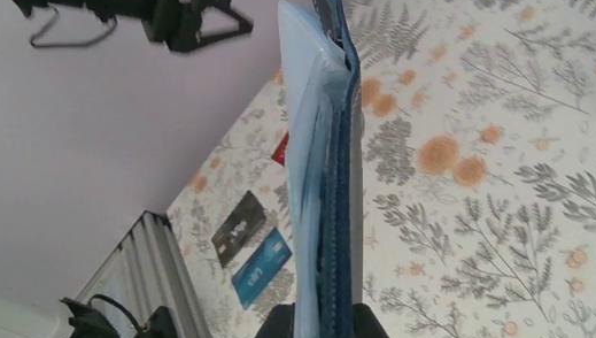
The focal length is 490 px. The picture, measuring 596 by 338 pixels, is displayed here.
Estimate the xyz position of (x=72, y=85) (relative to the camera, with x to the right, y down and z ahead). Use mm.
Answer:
(-307, -114, 682)

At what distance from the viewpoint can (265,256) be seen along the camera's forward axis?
0.570 m

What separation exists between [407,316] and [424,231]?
0.075m

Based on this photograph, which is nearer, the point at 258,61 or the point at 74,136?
the point at 74,136

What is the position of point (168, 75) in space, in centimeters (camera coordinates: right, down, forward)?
(-18.9, -13.7, 72.6)

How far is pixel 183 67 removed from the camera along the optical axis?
0.729 metres

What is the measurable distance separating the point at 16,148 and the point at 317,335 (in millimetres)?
731

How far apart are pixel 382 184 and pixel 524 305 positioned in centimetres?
18.4

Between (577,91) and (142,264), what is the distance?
618mm

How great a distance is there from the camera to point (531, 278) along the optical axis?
0.354 metres

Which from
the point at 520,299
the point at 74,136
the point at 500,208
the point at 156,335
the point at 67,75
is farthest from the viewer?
the point at 74,136

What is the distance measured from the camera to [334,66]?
0.112 meters

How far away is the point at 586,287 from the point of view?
0.327 metres

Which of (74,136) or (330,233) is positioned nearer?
(330,233)

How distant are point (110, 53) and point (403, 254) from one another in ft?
1.590

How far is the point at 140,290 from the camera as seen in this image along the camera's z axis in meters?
0.724

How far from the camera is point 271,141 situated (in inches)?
26.25

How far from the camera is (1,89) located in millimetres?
648

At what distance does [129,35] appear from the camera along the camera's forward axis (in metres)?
0.678

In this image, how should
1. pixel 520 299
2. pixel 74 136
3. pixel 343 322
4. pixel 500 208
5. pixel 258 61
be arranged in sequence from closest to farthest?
1. pixel 343 322
2. pixel 520 299
3. pixel 500 208
4. pixel 74 136
5. pixel 258 61

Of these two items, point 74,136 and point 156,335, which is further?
point 74,136

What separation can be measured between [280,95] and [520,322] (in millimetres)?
453

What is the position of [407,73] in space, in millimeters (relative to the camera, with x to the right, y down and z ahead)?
(122, -107, 542)
